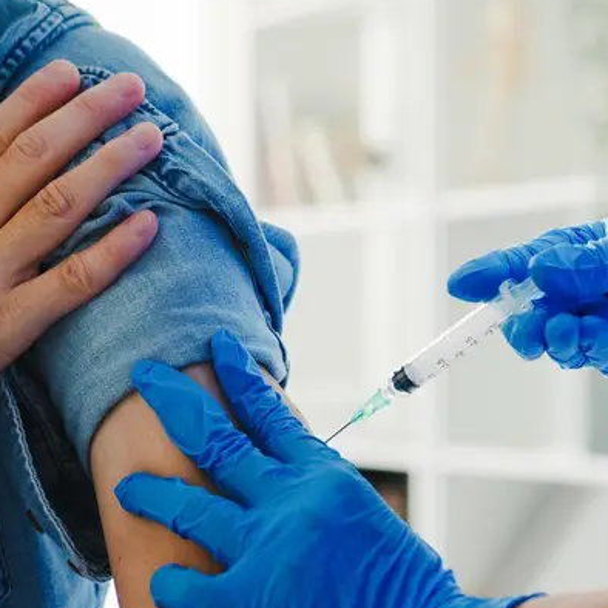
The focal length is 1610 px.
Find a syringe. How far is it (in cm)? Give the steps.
Location: (448, 349)
Edge pixels: (326, 440), (534, 284)
Span in the image = sqrt((534 - 326)^2 + (440 - 284)^2) = 260 px
Real span: about 12.4 cm
Depth = focal length * real span / span in the image = 1610 * 12.4 / 260 = 76.8 cm
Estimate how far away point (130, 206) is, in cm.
65.4
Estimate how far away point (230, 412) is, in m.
0.640
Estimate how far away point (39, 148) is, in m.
0.659
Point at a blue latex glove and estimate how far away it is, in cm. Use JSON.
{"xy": [312, 562], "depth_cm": 59.6}
